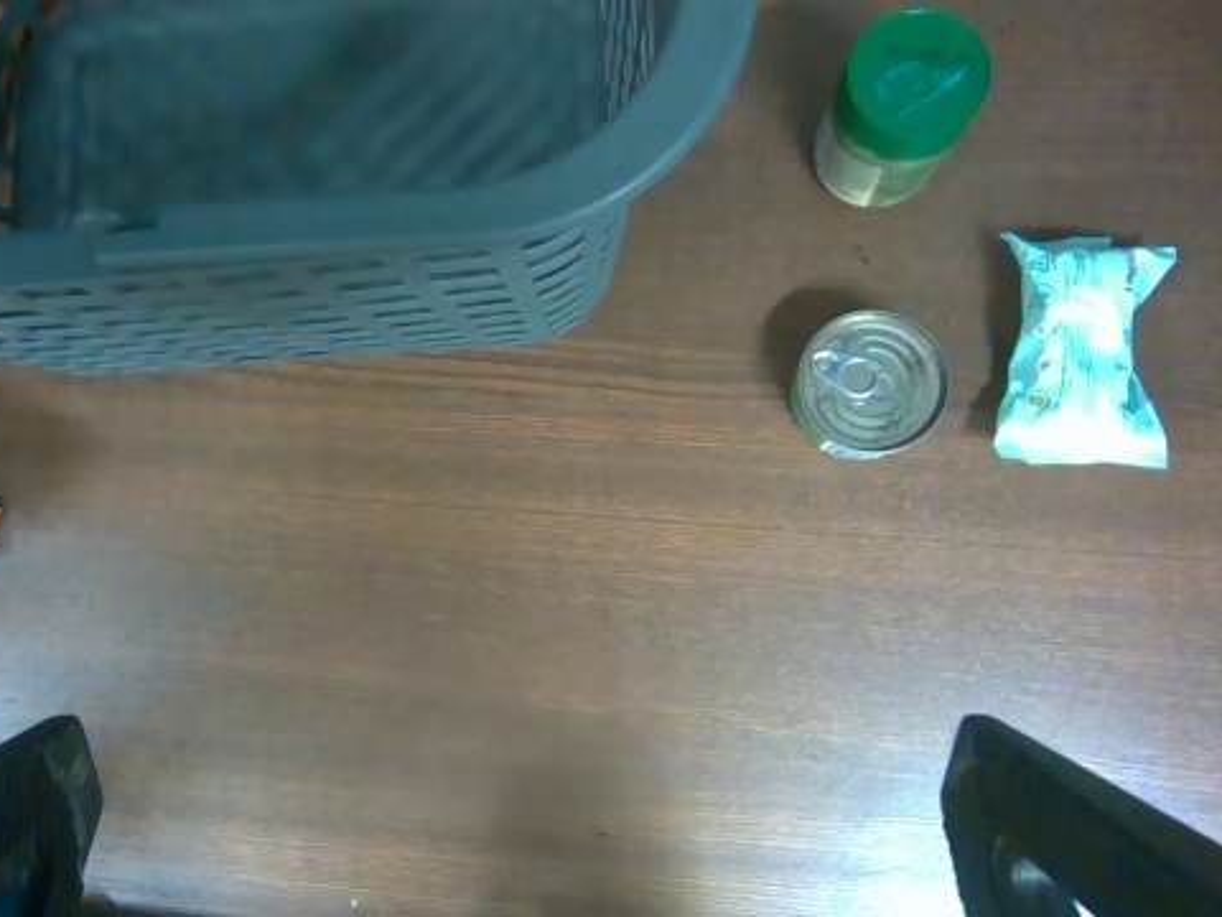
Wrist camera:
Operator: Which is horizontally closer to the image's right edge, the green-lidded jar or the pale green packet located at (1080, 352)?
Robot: The pale green packet
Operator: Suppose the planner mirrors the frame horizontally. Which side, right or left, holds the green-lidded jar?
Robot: Left
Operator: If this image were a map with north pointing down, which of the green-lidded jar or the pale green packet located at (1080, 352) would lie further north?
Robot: The pale green packet
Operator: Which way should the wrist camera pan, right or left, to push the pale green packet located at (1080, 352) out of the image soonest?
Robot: Left
